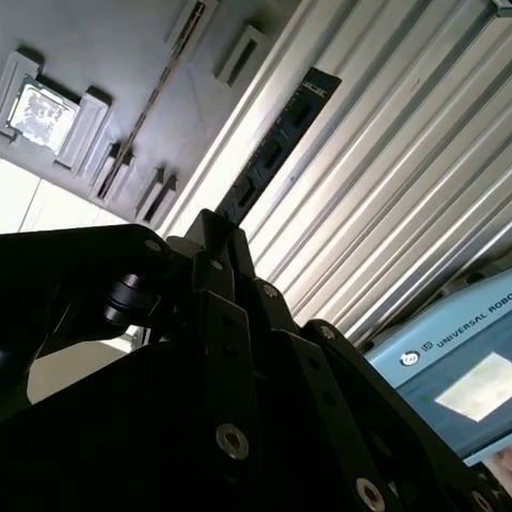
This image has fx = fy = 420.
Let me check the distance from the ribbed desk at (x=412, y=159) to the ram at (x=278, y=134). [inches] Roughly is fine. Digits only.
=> 9
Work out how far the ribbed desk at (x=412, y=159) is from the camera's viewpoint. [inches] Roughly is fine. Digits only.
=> 12
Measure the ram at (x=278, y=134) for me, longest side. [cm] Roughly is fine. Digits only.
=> 6
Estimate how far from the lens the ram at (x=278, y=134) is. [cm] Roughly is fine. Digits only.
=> 14
